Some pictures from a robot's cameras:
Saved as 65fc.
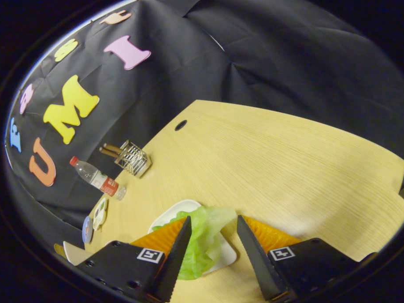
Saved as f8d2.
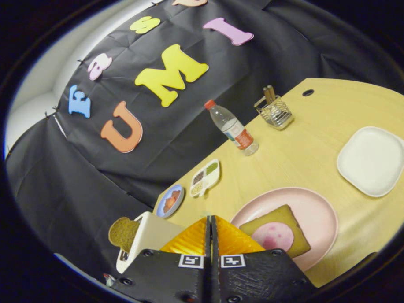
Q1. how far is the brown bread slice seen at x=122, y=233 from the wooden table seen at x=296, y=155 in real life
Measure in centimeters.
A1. 44.5cm

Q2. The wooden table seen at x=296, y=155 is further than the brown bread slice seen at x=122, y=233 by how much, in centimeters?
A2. 10.4cm

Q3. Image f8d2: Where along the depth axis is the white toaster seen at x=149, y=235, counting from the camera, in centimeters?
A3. 21.0cm

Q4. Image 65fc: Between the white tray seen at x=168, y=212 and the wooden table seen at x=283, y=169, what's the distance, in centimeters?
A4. 20.4cm

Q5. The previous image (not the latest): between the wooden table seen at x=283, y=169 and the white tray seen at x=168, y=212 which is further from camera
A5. The white tray

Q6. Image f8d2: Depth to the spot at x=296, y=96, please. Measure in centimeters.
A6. 48.2cm

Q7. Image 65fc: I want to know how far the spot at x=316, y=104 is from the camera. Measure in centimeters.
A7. 46.4cm

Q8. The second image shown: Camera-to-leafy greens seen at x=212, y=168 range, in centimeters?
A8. 57.0cm

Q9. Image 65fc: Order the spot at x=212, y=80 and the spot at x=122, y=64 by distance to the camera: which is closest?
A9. The spot at x=122, y=64

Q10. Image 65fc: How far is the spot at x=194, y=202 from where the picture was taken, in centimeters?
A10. 20.0cm

